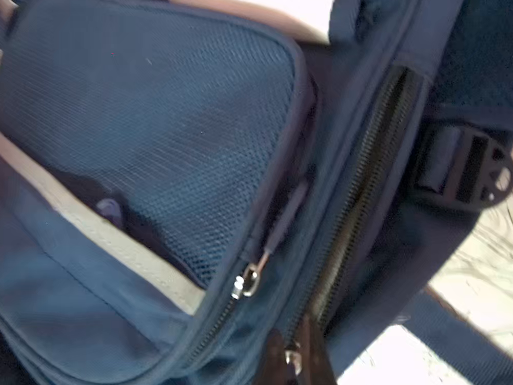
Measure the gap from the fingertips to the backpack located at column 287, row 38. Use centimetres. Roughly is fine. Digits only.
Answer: 10
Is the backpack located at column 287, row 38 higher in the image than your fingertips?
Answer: yes
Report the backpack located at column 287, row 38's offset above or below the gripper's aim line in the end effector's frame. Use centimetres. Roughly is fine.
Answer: 6 up
